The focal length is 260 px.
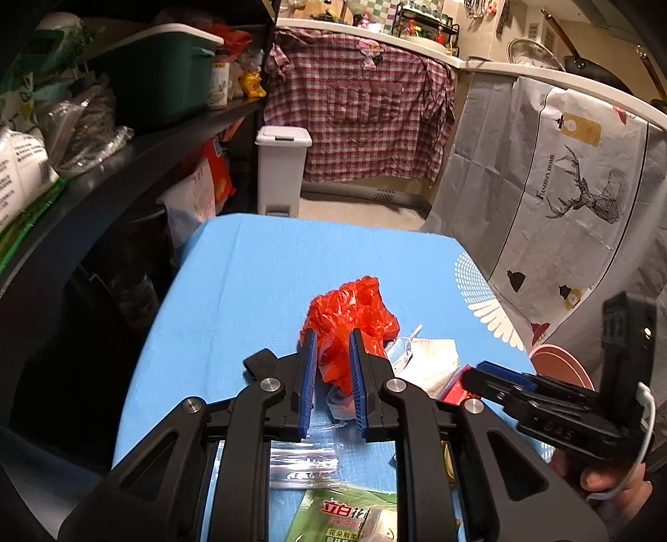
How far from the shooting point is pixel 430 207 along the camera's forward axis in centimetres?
119.0

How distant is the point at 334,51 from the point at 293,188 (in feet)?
1.964

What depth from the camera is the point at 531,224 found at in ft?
1.682

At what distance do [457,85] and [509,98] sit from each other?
392 mm

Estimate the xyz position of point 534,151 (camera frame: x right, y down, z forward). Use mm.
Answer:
(521, -310, 459)

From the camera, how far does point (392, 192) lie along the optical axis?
4.095ft

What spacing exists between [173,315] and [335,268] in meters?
0.212

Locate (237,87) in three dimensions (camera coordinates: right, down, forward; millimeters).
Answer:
(-356, -677, 719)

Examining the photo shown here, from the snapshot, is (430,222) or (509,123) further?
(430,222)

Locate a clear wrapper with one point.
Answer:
[300, 462]

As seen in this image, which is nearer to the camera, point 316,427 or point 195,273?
point 316,427

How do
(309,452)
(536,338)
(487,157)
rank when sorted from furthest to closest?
(487,157), (536,338), (309,452)

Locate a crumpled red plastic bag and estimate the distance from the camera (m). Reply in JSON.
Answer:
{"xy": [349, 317], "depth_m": 0.205}

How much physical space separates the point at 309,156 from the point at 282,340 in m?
0.945

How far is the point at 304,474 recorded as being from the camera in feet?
0.493

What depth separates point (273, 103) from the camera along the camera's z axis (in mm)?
853

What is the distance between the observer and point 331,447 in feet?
0.566

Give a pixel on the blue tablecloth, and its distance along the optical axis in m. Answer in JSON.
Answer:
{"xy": [250, 271], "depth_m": 0.310}

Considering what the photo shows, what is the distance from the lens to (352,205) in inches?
47.44

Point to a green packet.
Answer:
[342, 517]

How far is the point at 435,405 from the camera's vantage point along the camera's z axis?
6.9cm

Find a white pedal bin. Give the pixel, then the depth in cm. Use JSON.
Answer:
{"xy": [284, 166], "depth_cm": 84.3}
